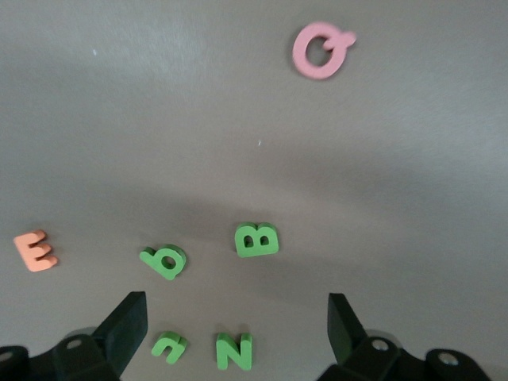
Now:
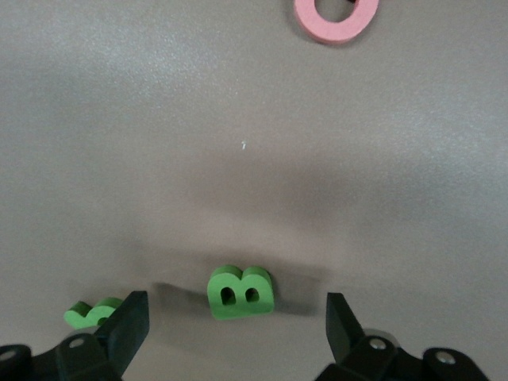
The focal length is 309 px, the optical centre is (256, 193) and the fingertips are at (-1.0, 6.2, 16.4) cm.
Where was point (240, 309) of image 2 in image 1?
[256, 250]
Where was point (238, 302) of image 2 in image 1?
[255, 245]
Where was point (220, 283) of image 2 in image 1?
[243, 233]
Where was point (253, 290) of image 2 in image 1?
[265, 237]
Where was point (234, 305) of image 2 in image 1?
[252, 247]
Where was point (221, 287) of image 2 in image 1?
[243, 235]
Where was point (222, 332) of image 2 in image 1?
[244, 265]
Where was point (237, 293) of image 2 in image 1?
[254, 239]
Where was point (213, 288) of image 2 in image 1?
[239, 236]
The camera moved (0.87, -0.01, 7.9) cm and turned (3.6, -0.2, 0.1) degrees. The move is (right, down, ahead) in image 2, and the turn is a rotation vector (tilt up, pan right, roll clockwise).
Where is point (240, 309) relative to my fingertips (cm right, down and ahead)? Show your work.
In image 1: (256, 250)
Lens distortion: small
Without the rotation = (256, 250) rotated by (-3.6, 0.2, -0.1) degrees = (257, 270)
Parallax in y = 270 − 309 = -39 px
Pixels from centre = 270 − 193 = 77 px
Depth = (focal length × move down − pixels from centre × move ahead) / parallax = (309 × (-0.01) − 77 × 7.9) / (-39) = (-3.09 − 608.3) / (-39) = -611.39 / (-39) = 15.7 cm
Right of the camera = (x − centre x) × depth / focal length = (240 − 256) × 15.7 / 309 = -0.8 cm
Down from the camera = (y − centre y) × depth / focal length = (309 − 193) × 15.7 / 309 = 5.9 cm
Offset = (right, down, depth) − fingertips = (-0.8, 5.9, 15.7) − (-1.0, 6.2, 16.4) = (0.2, -0.3, -0.7) cm
If I closed now, would that point be between the fingertips? yes
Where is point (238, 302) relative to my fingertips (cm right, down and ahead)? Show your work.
In image 1: (255, 245)
Lens distortion: small
Without the rotation = (255, 245) rotated by (-3.6, 0.2, -0.1) degrees = (256, 265)
Parallax in y = 265 − 302 = -37 px
Pixels from centre = 265 − 193 = 72 px
Depth = (focal length × move down − pixels from centre × move ahead) / parallax = (309 × (-0.01) − 72 × 7.9) / (-37) = (-3.09 − 568.8) / (-37) = -571.89 / (-37) = 15.5 cm
Right of the camera = (x − centre x) × depth / focal length = (238 − 256) × 15.5 / 309 = -0.9 cm
Down from the camera = (y − centre y) × depth / focal length = (302 − 193) × 15.5 / 309 = 5.5 cm
Offset = (right, down, depth) − fingertips = (-0.9, 5.5, 15.5) − (-1.0, 6.2, 16.4) = (0.1, -0.7, -0.9) cm
If I closed now, would that point be between the fingertips? yes
